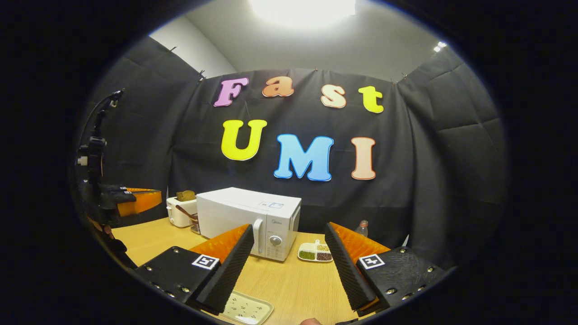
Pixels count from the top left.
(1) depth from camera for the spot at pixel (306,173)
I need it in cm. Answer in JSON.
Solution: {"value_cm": 84.6}
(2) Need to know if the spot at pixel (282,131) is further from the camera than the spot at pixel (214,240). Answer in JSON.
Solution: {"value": true}
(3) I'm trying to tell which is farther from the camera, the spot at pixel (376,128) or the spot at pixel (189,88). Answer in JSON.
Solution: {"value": "spot at pixel (189,88)"}
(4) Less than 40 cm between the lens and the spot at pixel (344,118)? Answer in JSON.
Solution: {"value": false}
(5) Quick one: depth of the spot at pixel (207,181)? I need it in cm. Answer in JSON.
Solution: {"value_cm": 93.0}
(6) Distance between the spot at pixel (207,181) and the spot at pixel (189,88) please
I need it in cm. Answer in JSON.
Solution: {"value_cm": 111.0}
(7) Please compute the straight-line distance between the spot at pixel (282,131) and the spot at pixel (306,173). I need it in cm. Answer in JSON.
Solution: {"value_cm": 33.3}
